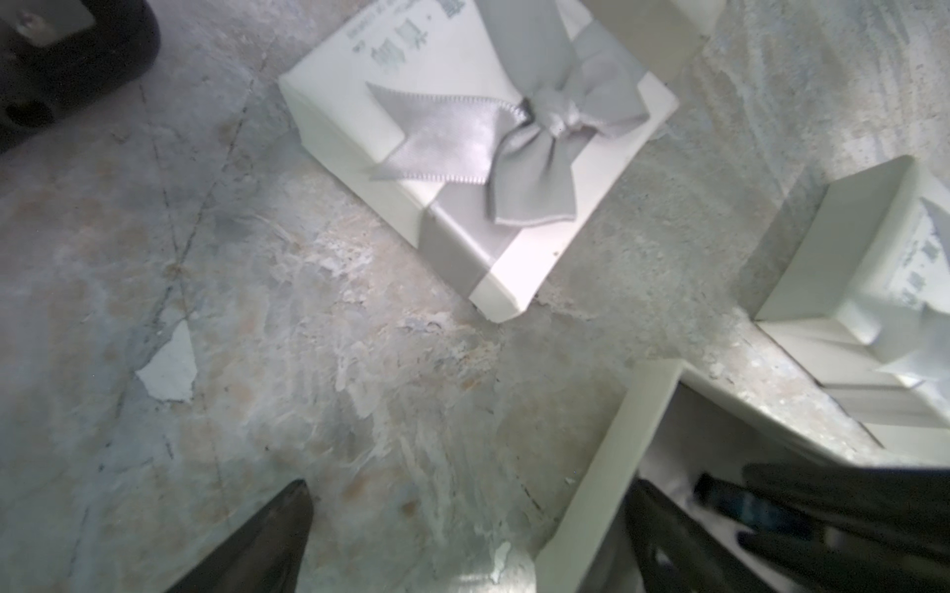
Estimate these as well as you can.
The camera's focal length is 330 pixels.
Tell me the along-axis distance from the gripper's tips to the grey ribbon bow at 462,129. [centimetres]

2.4 cm

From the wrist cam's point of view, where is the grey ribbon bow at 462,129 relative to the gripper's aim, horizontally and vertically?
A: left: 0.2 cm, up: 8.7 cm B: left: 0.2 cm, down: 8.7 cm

A

